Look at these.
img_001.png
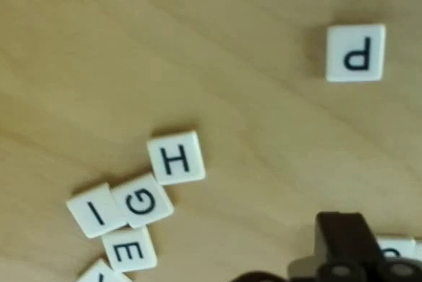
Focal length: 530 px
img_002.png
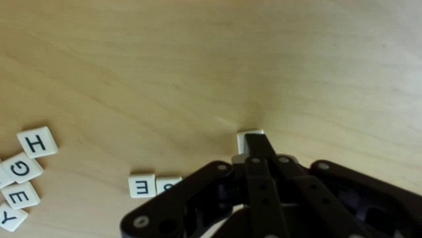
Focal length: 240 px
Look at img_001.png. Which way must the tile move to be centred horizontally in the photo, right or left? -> Left
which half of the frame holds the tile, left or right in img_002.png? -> Left
